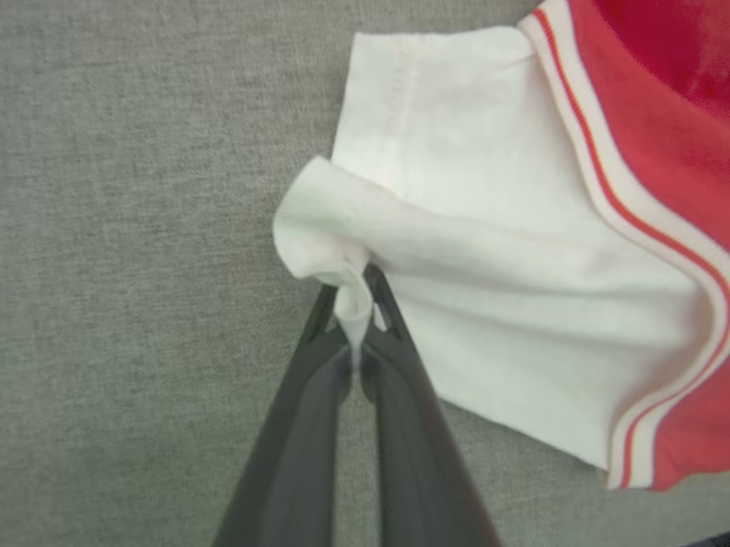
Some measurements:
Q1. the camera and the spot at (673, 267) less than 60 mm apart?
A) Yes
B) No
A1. B

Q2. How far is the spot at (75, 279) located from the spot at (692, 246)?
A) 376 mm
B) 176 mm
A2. B

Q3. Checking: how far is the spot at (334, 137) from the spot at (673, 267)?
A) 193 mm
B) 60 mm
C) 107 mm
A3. C

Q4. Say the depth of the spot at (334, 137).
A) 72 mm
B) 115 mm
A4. B

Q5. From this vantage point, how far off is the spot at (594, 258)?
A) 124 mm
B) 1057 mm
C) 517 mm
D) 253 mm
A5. A

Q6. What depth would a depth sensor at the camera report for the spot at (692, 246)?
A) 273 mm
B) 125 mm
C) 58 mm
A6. B

